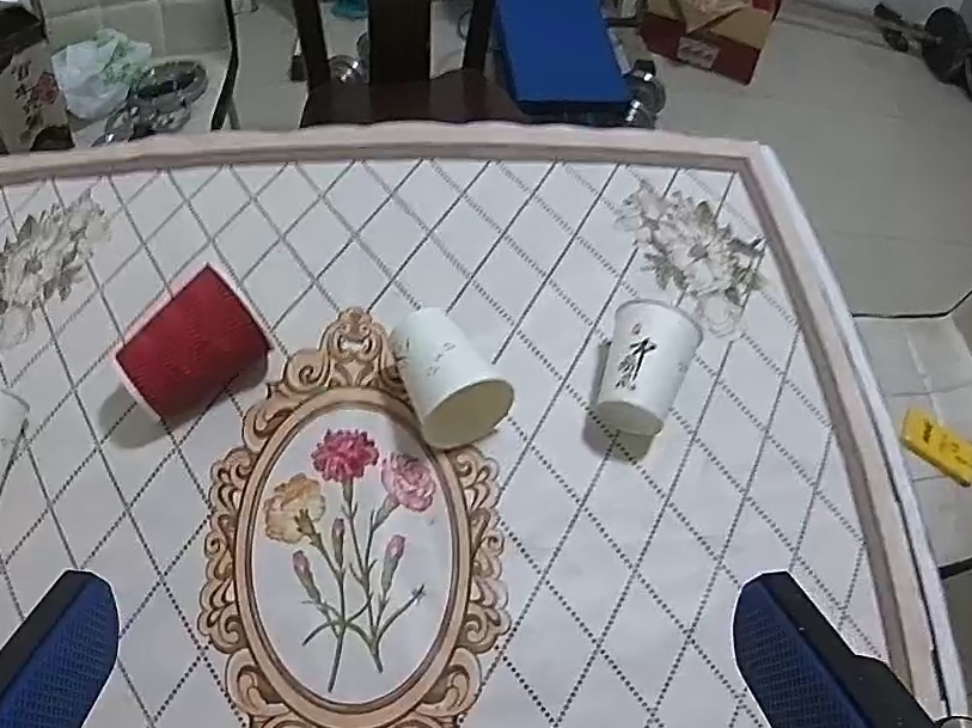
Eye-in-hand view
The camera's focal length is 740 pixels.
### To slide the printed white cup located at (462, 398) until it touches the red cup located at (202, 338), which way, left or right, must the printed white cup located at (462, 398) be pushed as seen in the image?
Left

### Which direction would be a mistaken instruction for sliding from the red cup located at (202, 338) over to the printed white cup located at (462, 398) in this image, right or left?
Left

